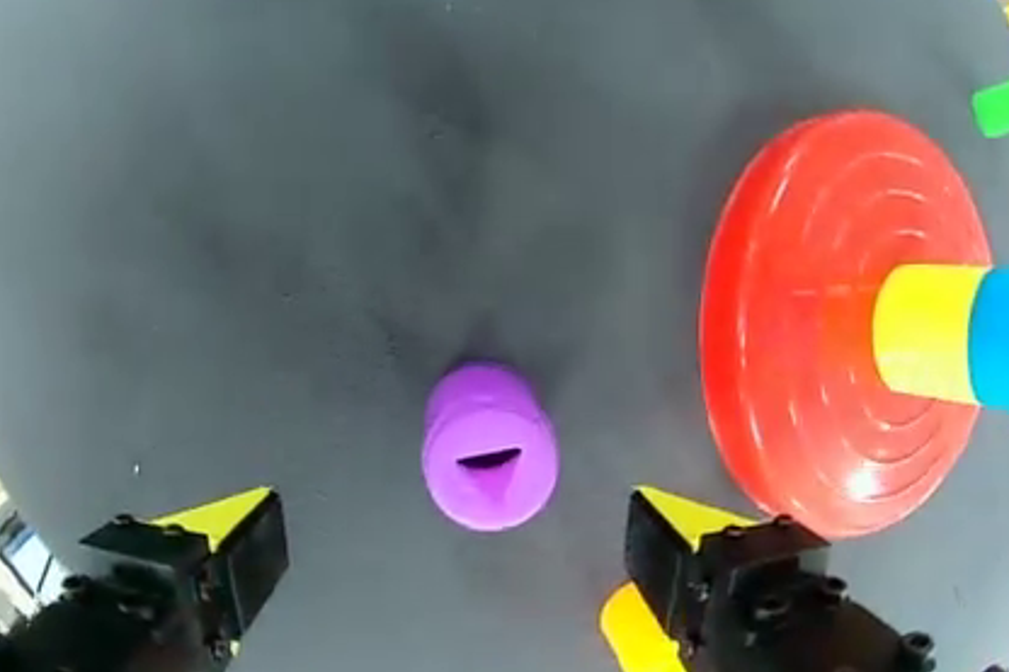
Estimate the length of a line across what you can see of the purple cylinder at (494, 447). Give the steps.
Actual size: about 2.9 cm
Opposite edges: (423, 447), (556, 447)
Size in the image = 556 - 423 = 133 px
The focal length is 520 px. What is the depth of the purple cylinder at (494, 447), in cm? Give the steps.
Distance from the camera = focal length * actual size / size in the image = 520 * 2.9 / 133 = 11.3 cm
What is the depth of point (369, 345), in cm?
15.8
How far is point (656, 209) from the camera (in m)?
0.158
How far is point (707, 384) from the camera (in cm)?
15.9
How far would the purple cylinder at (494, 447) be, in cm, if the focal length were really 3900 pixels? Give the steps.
Distance from the camera = focal length * actual size / size in the image = 3900 * 2.9 / 133 = 85.0 cm
